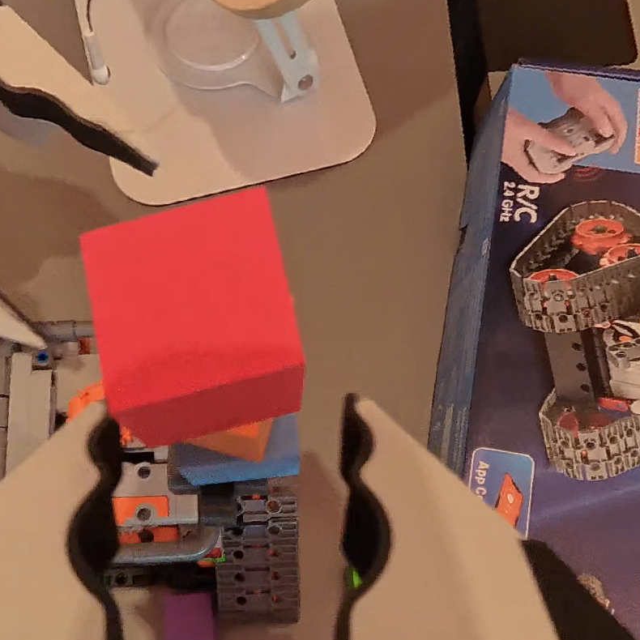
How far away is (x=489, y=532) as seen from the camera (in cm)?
9.3

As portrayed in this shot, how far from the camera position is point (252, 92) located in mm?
461

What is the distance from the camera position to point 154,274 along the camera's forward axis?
0.114 metres

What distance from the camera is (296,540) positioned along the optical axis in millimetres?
277

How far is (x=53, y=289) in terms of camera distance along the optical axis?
1.278 feet

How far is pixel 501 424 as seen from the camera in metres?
0.310

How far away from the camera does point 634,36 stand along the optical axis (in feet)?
1.657

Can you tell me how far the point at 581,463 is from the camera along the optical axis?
0.996ft
